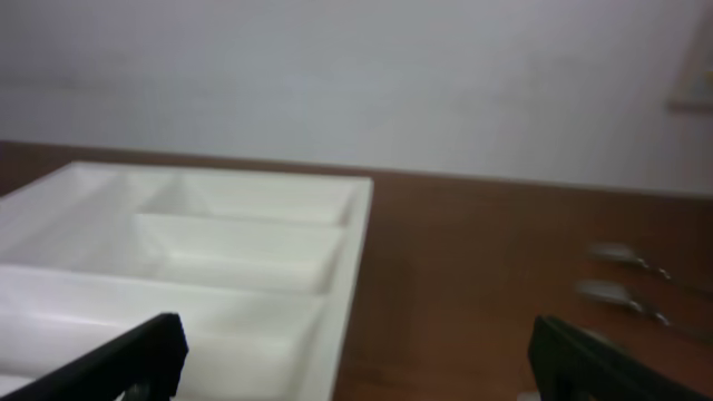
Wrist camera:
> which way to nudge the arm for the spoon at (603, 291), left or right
right
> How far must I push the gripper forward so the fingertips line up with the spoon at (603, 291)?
roughly 223 millimeters
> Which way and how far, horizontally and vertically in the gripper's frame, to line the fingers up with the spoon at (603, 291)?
right by 253 millimeters, then down by 166 millimeters
